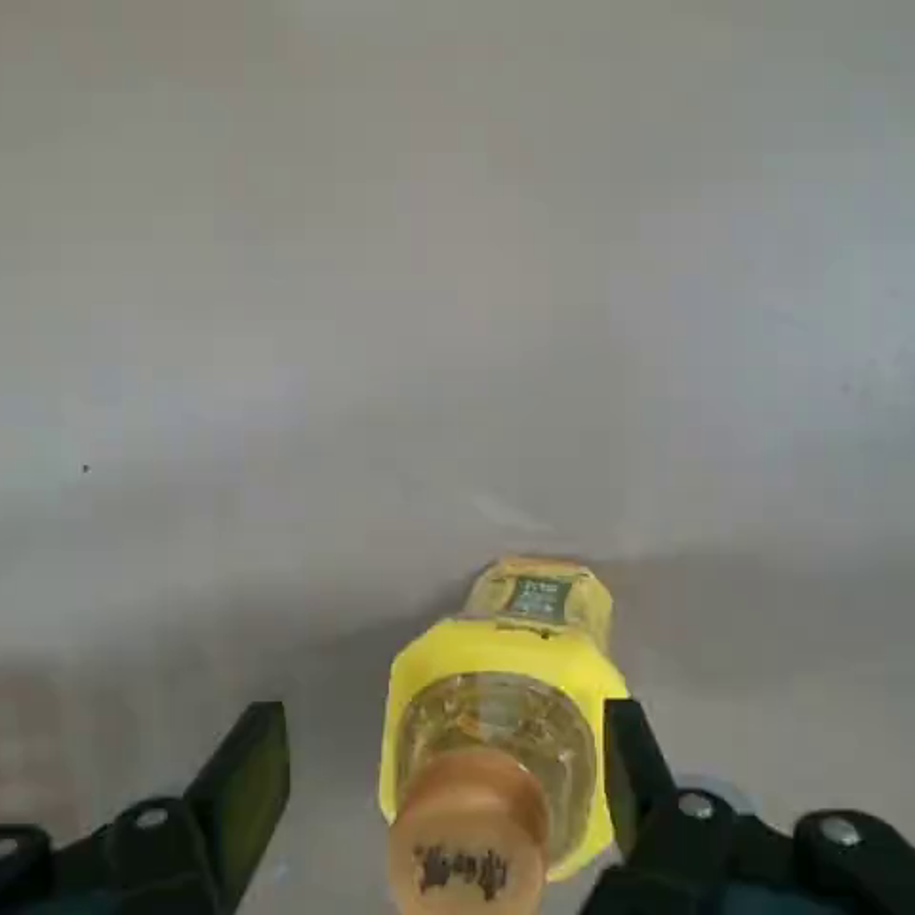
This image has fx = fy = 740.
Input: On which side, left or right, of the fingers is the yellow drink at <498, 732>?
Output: Right.
